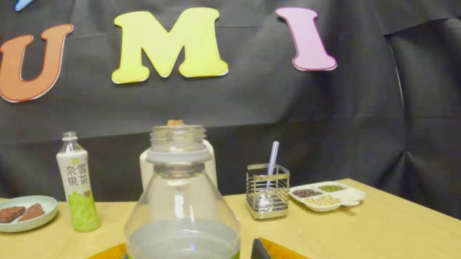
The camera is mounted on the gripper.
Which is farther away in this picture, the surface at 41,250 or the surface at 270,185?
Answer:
The surface at 270,185
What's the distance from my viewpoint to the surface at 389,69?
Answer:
30.5 in
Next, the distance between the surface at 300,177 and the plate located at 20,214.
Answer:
31.4 in
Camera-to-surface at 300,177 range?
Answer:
27.9 in
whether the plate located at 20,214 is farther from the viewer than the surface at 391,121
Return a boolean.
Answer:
False
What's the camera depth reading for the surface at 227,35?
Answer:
27.0 in
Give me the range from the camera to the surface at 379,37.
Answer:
30.5 in
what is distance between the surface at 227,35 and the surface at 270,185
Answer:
20.7 in
